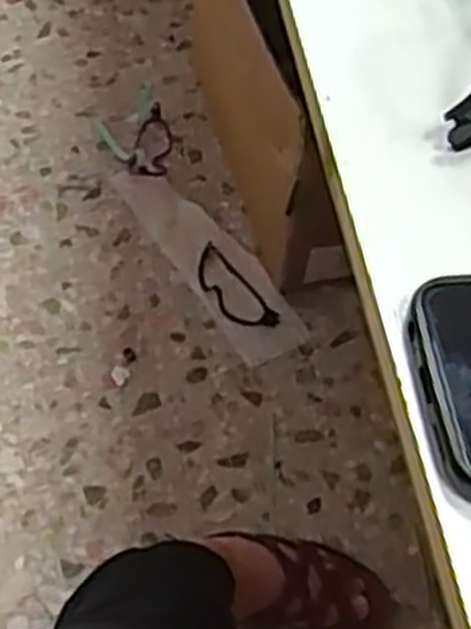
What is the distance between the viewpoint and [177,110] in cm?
144.1

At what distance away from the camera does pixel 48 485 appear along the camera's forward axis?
3.576 feet

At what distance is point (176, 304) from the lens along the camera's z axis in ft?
4.062

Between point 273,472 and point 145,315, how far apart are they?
10.59 inches

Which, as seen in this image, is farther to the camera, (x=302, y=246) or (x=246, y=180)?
(x=246, y=180)

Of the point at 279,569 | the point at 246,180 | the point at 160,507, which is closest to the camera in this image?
the point at 279,569

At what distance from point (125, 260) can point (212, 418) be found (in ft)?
0.867

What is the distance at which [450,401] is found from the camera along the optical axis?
0.295 m

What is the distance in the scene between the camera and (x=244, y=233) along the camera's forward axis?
1310 mm

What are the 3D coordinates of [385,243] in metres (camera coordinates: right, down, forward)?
(0.053, -0.025, 0.339)

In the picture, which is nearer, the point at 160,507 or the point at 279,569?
the point at 279,569

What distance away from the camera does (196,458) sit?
1124mm

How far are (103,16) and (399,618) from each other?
1.058 meters

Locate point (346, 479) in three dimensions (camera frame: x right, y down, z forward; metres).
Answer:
(0.128, 0.190, 1.114)

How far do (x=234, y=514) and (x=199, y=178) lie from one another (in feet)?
1.716

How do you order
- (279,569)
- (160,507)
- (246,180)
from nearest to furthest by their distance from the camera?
(279,569), (160,507), (246,180)

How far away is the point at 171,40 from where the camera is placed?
1.535m

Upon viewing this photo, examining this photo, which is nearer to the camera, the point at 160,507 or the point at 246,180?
the point at 160,507

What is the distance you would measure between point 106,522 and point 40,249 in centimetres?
40.2

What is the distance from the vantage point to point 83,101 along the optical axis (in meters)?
1.453

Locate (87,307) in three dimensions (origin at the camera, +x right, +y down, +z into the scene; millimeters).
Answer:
(-194, -10, 1236)

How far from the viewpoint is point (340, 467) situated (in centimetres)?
112.0

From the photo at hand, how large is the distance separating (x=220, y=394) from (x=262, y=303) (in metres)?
0.143
